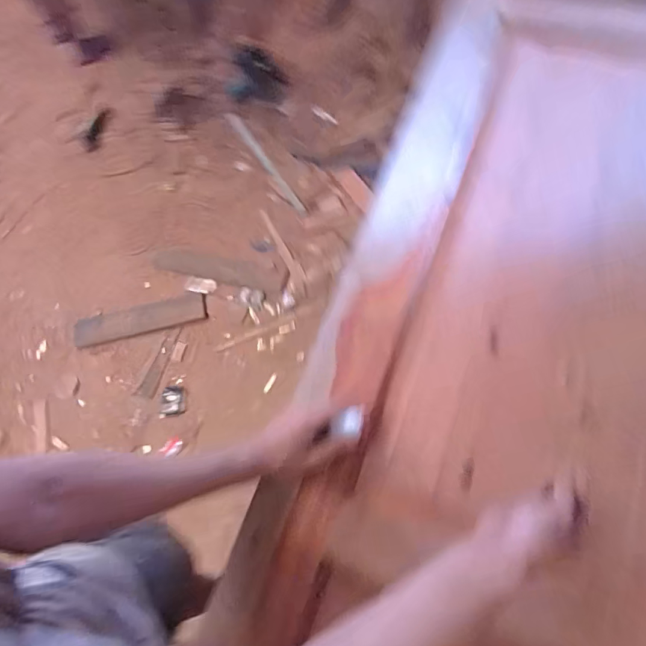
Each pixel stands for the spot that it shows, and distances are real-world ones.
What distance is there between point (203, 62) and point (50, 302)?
55.52 inches

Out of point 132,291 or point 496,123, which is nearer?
point 496,123

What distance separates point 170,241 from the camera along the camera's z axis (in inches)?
75.03

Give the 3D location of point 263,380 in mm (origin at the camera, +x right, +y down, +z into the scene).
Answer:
(-215, 211, 1568)

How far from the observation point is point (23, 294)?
189.7 centimetres

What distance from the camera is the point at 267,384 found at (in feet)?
5.160

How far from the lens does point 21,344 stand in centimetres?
177.5

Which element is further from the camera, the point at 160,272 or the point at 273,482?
the point at 160,272

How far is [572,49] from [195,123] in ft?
5.706

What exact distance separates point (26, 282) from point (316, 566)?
2.051m

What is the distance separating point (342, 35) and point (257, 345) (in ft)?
4.656

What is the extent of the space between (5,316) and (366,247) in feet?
6.173

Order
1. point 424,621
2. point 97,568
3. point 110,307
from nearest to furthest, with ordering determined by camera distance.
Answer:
point 424,621 → point 97,568 → point 110,307

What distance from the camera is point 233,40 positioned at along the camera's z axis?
2.044 m

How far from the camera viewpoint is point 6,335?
180.6 cm

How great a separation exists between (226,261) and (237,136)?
2.212ft

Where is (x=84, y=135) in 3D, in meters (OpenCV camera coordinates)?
(-1.245, -0.980, 2.250)

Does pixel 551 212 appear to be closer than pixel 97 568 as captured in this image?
No

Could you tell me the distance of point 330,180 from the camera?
1.859 m

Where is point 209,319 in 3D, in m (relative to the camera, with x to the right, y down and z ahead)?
(-0.440, -0.014, 1.674)

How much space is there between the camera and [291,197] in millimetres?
1898

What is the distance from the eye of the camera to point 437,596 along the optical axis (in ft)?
1.179

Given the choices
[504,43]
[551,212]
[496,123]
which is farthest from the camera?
[504,43]
